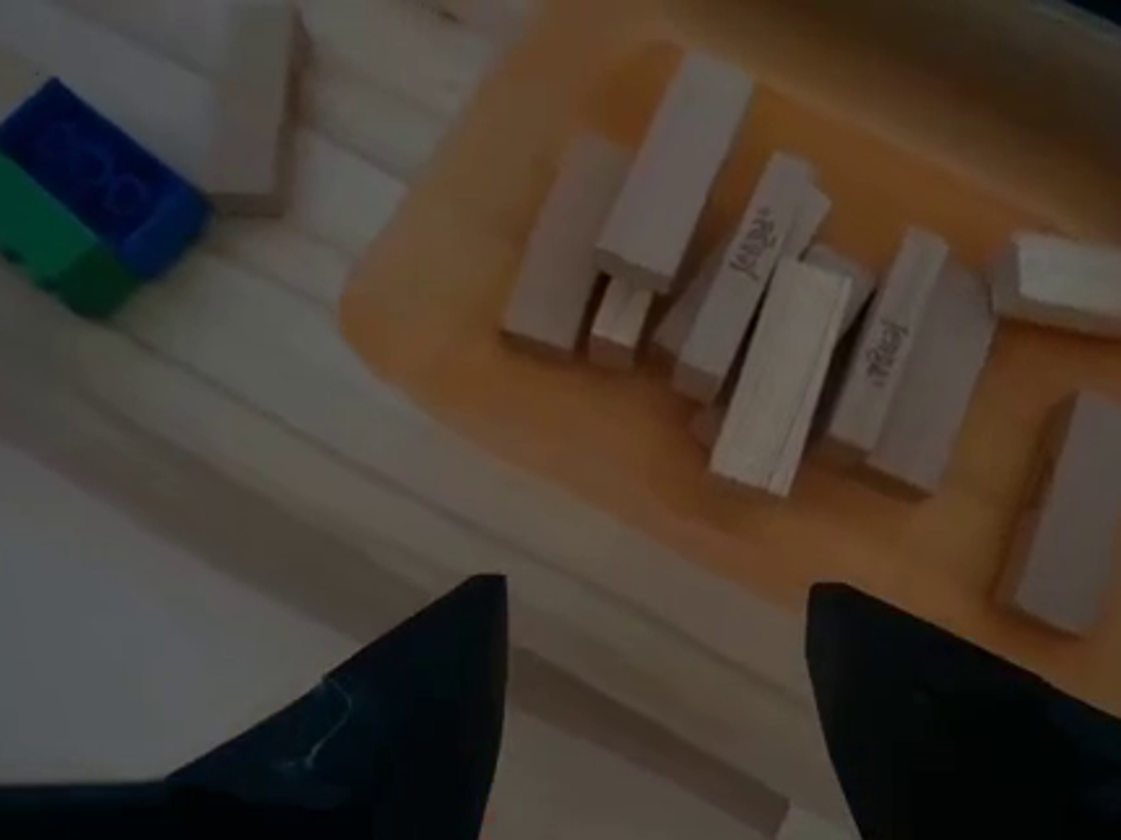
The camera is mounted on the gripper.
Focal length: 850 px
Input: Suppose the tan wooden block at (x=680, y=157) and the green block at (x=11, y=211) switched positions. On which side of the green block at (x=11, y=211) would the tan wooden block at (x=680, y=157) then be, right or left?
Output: left
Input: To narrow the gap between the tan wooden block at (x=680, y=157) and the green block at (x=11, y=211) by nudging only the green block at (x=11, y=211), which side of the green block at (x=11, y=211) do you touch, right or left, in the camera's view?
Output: left
